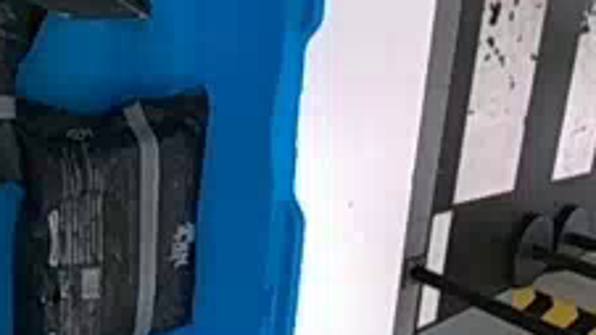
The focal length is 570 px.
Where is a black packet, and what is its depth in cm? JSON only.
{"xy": [109, 164], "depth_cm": 23.5}
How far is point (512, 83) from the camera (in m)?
2.011
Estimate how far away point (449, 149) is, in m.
1.832
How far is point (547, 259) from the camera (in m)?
2.349
